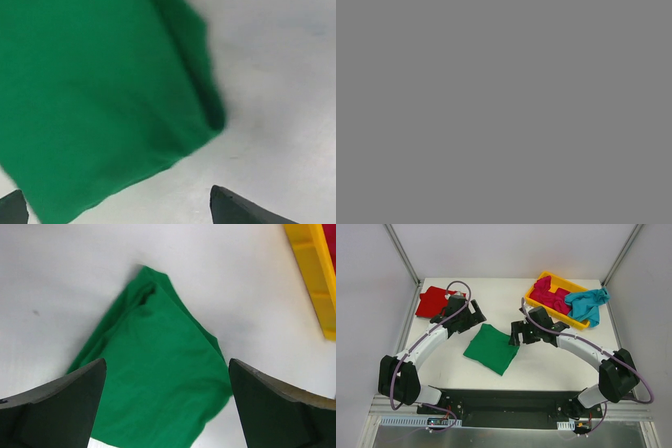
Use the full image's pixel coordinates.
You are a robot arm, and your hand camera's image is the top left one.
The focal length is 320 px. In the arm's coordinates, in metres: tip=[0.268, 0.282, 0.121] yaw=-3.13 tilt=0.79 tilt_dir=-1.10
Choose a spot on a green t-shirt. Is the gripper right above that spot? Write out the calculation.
Green t-shirt: at (72, 97)
Going straight down, the gripper lands at: (178, 155)
Gap right in the image ≈ -0.095 m
Gap up in the image ≈ 0.045 m
Image right, in the arm's axes = (cos(yaw), sin(yaw)) = (cos(-3.13), sin(-3.13)) = (-1.000, -0.012)
Image up, in the arm's axes = (-sin(yaw), cos(yaw)) = (0.012, -1.000)
Move = gap right * image right + gap up * image up = -0.095 * (-1.000, -0.012) + 0.045 * (0.012, -1.000) = (0.096, -0.044) m
Goal = tip + move = (0.268, 0.282) + (0.096, -0.044) = (0.364, 0.238) m
Length of the move = sqrt(0.096^2 + (-0.044)^2) = 0.106 m
Lined up (within 0.02 m)? 0.106 >= 0.02, so no
